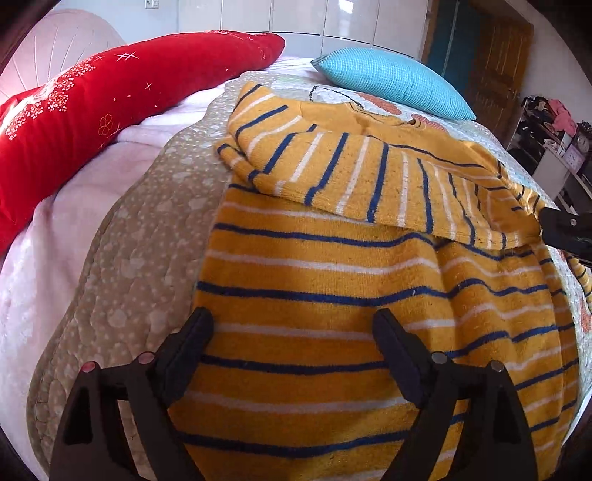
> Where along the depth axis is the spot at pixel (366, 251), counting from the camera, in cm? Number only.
13.9
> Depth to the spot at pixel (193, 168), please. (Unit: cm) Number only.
18.7
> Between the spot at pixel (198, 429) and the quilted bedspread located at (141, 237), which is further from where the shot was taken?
quilted bedspread located at (141, 237)
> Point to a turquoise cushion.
(391, 81)
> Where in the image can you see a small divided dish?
No small divided dish in this image
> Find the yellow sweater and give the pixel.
(333, 296)
